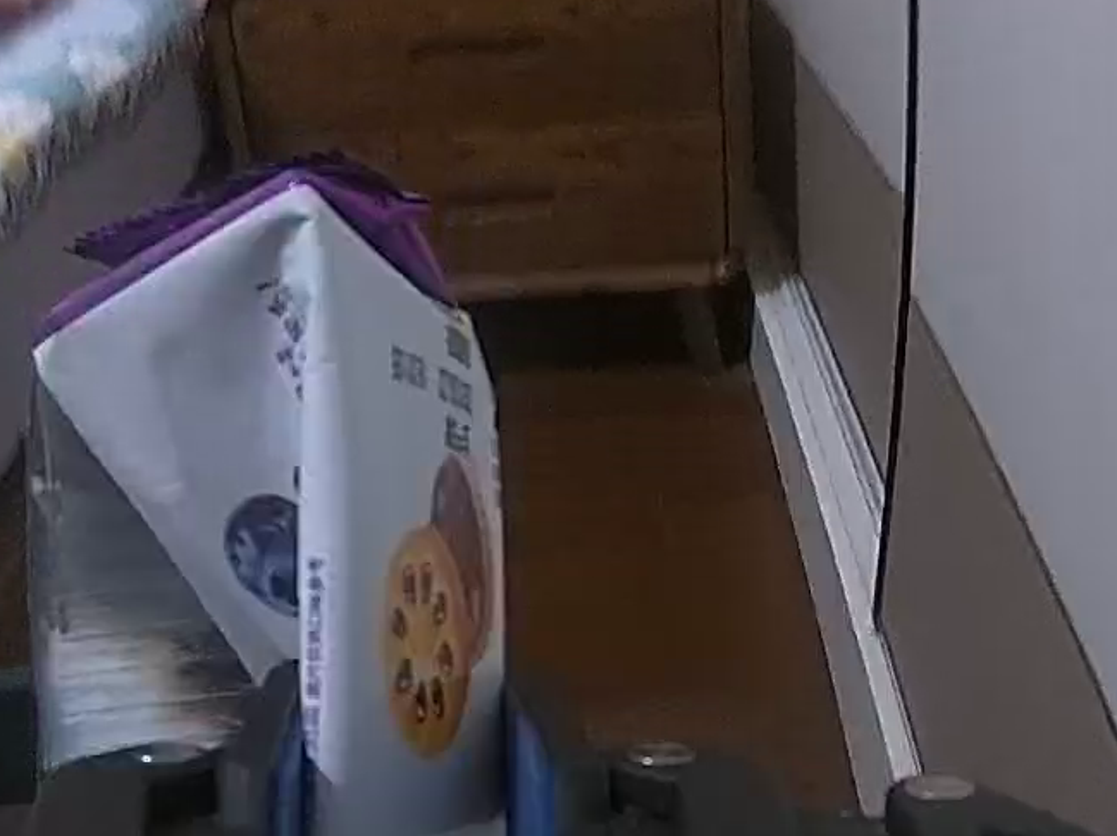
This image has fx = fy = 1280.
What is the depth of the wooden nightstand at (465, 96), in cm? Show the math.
True size ≈ 48.7 cm
Endpoints: (227, 108), (746, 84)
Apparent size = √((746 - 227)² + (108 - 84)²) = 520 px
Distance = focal length · true size / apparent size = 1280 · 48.7 / 520 = 119.9 cm
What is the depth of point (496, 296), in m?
1.251
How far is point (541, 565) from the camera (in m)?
1.066
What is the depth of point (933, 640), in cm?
67.0
